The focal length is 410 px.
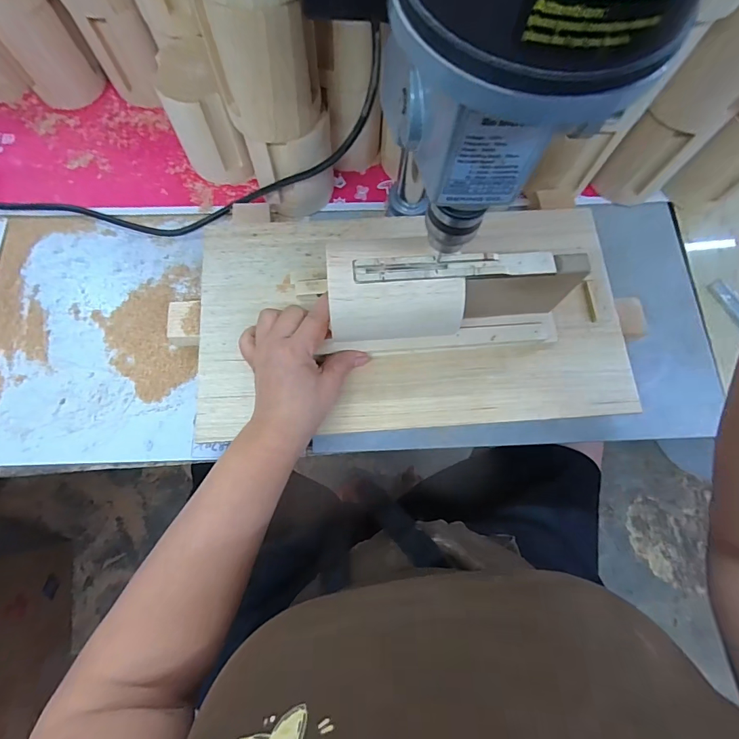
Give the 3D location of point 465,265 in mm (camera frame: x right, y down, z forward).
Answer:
(70, -76, 303)

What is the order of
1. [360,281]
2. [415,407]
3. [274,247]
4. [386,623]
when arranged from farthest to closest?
1. [274,247]
2. [415,407]
3. [360,281]
4. [386,623]

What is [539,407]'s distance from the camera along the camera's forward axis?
0.364 metres

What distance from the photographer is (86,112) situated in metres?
0.477

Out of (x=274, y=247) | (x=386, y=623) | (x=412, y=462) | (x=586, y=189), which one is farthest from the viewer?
(x=412, y=462)

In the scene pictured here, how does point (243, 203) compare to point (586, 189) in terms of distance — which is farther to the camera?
point (586, 189)

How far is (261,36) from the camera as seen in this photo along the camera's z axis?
272mm

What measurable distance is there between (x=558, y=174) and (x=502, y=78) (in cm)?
34.9

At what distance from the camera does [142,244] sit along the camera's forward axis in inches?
16.98

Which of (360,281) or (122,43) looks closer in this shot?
(360,281)

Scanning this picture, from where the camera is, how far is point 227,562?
10.48 inches

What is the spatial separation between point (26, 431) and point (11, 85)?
0.396m

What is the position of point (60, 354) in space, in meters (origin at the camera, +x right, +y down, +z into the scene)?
(-0.296, -0.014, 0.395)

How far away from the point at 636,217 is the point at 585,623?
434mm

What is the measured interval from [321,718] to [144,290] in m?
0.395

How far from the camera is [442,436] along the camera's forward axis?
384mm

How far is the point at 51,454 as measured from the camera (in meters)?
0.371

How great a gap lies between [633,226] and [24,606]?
1182 mm

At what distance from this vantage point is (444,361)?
14.51 inches

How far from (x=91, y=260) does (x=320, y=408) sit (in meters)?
0.304

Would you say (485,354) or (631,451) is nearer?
(485,354)

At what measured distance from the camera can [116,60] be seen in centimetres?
43.3

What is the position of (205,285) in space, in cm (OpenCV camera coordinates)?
(-15.3, -7.8, 38.6)
